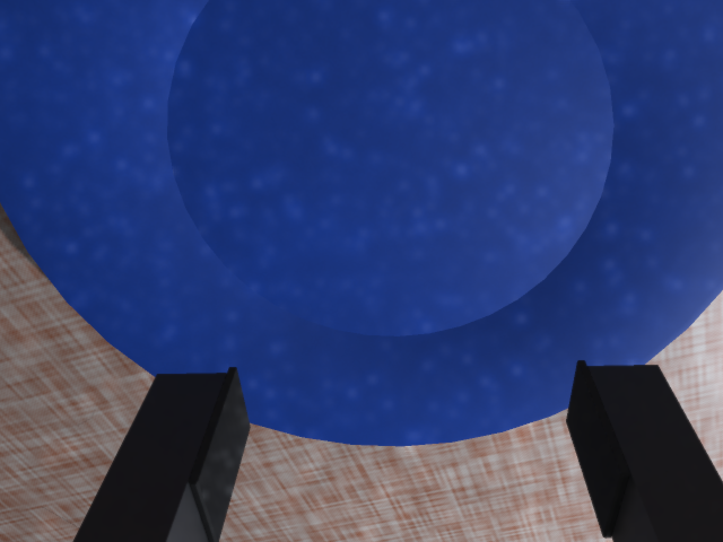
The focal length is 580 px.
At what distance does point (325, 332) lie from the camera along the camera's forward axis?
0.229m

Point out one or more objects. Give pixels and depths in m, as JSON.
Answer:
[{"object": "plate", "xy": [389, 188], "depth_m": 0.194}]

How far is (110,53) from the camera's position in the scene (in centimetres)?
17.0

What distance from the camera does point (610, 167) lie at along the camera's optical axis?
185mm

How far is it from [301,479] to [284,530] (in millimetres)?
45

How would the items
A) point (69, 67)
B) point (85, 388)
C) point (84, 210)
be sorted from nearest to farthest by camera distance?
point (69, 67), point (84, 210), point (85, 388)

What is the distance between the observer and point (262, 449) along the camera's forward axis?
277mm

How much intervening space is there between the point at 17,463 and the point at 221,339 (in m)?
0.143

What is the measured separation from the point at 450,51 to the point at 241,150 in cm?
7.2

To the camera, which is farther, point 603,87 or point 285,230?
point 285,230

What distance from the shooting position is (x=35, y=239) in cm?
20.0

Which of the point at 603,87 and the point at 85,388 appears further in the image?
the point at 85,388

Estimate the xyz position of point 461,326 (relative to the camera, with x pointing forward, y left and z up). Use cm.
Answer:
(22.5, -3.9, -2.2)

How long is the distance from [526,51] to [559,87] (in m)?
0.015

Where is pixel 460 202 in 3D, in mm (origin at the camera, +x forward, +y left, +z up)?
(196, -34, 23)

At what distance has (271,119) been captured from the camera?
183mm

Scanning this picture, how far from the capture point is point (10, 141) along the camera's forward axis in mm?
182

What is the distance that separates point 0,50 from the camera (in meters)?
0.167
